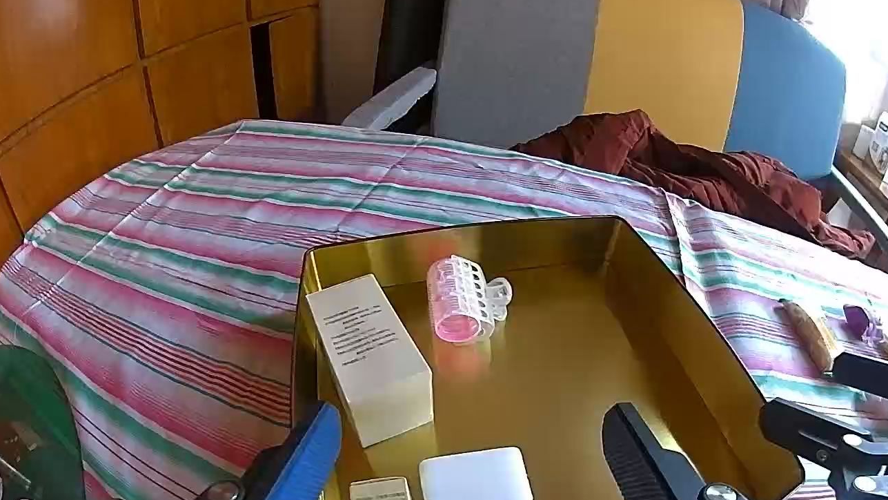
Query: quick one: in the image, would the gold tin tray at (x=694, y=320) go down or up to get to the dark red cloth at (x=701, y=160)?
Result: up
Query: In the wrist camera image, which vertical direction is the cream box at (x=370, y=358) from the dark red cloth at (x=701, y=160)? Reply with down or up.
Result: down
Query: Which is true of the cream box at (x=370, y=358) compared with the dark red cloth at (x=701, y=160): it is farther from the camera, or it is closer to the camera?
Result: closer
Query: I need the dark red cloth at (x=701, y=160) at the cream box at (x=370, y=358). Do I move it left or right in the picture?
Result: left
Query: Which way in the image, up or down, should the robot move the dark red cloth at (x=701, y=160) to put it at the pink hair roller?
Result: down
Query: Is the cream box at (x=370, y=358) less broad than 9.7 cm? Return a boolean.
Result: true
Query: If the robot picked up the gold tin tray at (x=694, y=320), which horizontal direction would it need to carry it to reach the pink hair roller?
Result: left
